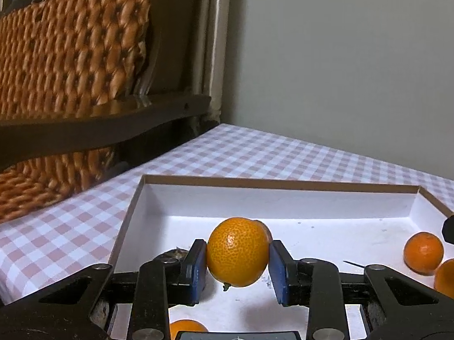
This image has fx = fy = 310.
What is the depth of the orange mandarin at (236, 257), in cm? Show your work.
Physical size ≈ 3.4 cm
Endpoints: (232, 286), (243, 217)
Apparent size = √((243 − 232)² + (286 − 217)²) = 70 px
Distance = focal length × physical size / apparent size = 310 × 3.4 / 70 = 15.1 cm
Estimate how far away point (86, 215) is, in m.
0.294
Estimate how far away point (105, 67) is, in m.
0.558
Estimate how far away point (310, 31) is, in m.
0.577
